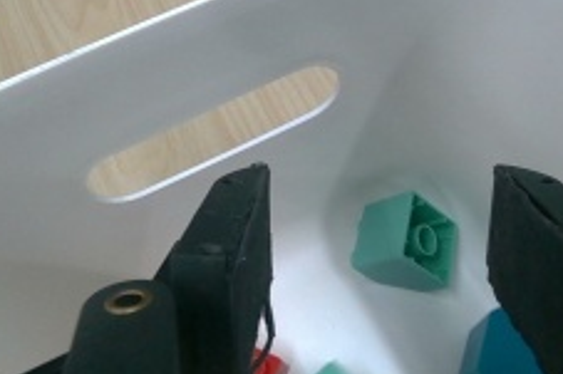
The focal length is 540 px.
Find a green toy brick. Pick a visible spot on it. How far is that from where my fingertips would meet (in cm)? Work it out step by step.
Where the fingertips would meet: at (376, 201), depth: about 11.2 cm
Green toy brick: at (405, 231), depth: about 21.8 cm
Forward = object depth - fingertip depth = 21.8 - 11.2 = 10.6 cm
Right of the fingertips: about 2.0 cm
Down from the fingertips: about 1.8 cm
Straight-line distance = sqrt(forward^2 + right^2 + down^2) = sqrt(10.6^2 + 2.0^2 + 1.8^2) = 10.9 cm
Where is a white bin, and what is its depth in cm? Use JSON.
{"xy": [494, 65], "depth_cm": 16.5}
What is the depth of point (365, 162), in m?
0.216
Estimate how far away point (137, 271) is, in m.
0.204
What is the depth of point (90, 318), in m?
0.065
